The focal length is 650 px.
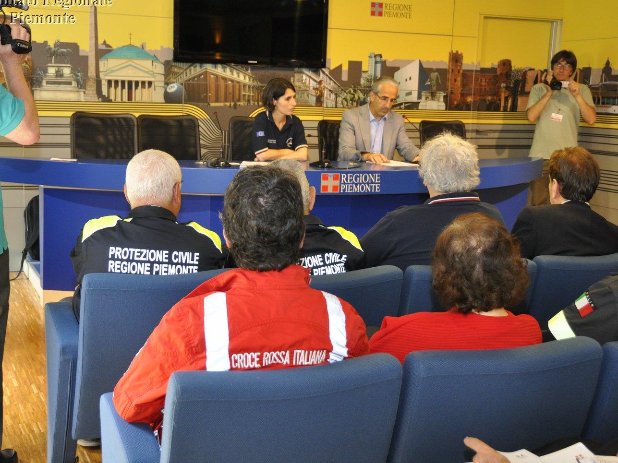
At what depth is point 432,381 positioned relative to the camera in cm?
127

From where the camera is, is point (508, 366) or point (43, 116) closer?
point (508, 366)

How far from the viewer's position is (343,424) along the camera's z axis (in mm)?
1241

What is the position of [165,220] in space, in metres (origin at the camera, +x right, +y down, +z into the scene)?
(-0.47, -0.03, 2.11)

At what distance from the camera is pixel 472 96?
274 inches

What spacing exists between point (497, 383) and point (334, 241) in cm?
109

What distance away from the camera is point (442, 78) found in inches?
268

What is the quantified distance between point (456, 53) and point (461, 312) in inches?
224

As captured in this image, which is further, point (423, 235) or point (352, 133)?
point (352, 133)

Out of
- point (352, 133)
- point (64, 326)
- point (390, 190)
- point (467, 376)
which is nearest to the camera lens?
point (467, 376)

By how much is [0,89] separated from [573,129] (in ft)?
18.0

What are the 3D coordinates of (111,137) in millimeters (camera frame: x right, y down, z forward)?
(-1458, -690, 4733)

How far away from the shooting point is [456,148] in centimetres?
289

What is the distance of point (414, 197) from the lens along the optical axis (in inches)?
178

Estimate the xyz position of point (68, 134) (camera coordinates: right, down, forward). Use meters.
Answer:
(-2.05, -0.83, 5.46)

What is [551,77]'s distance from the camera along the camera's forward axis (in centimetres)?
623

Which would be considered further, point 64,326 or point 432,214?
point 432,214

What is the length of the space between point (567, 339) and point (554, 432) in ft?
0.68

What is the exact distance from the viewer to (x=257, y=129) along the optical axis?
190 inches

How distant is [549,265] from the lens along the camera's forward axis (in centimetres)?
225

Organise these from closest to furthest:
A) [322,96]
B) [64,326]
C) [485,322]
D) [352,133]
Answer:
[485,322] < [64,326] < [352,133] < [322,96]

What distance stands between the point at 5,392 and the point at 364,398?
2.35m

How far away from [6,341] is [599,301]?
3.13 metres
